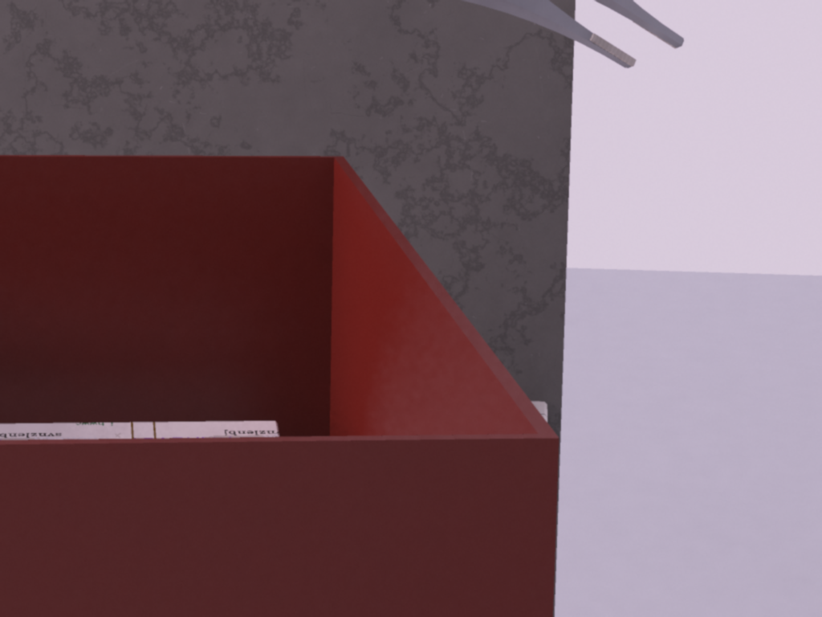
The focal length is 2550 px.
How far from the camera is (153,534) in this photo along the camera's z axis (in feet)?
2.437

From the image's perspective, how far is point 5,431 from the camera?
4.109 ft

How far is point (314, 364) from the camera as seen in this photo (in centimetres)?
135.1

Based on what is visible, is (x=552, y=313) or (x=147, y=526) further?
(x=552, y=313)

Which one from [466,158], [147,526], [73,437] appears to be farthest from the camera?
[466,158]

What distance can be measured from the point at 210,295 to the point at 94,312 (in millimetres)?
61

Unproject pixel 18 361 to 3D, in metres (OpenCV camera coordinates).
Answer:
(-0.205, 0.027, 1.329)

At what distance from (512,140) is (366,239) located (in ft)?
1.787

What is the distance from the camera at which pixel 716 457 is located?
13.181 feet

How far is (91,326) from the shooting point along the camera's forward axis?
1.331 meters

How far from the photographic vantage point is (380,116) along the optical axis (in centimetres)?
172.2

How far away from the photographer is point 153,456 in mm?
738

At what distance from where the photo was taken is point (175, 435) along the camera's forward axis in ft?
4.128

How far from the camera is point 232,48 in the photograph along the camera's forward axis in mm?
1718

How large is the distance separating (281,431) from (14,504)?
62.2 centimetres

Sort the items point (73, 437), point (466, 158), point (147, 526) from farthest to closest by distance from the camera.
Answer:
point (466, 158) > point (73, 437) > point (147, 526)

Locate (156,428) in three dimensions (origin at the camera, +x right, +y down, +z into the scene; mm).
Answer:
(-126, 60, 1264)

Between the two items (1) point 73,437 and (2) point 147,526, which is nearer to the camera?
(2) point 147,526

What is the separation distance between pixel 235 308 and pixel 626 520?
2.370 m

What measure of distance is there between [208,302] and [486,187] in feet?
1.406

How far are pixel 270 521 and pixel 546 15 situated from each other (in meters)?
0.740

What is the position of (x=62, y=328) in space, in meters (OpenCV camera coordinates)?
(-0.182, 0.011, 1.329)
